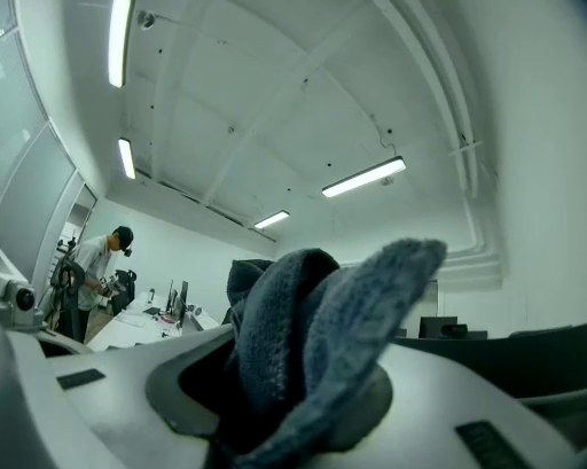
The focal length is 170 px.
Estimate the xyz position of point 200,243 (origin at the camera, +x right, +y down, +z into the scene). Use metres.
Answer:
(-2.490, 0.243, 4.214)

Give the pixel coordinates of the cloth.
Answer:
[314,331]

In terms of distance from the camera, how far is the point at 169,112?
2044 mm

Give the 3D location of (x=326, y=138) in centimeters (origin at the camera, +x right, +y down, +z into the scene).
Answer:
(49.4, -139.4, 233.2)

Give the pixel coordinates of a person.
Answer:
(91, 264)

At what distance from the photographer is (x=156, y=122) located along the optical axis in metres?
2.179

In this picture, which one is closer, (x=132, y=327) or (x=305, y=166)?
(x=132, y=327)

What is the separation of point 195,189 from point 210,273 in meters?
2.267

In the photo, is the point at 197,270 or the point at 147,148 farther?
the point at 197,270

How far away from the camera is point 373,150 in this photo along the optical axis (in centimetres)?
236.8

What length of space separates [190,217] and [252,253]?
2153mm

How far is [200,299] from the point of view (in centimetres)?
384.4

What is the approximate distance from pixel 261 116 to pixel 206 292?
13.513 ft

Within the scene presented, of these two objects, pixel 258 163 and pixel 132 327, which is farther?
pixel 258 163

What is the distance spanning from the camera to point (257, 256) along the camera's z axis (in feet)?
17.674

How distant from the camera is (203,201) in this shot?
14.222 feet

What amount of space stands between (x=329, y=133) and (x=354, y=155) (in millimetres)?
549

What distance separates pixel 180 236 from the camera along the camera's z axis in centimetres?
389.5

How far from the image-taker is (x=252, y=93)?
5.897ft
